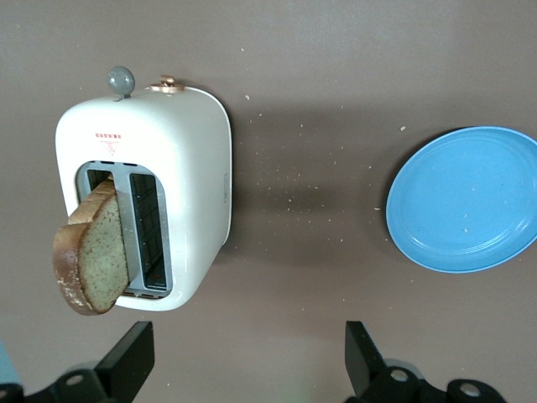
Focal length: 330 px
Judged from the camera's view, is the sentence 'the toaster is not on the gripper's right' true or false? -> true
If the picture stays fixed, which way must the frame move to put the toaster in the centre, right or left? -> left
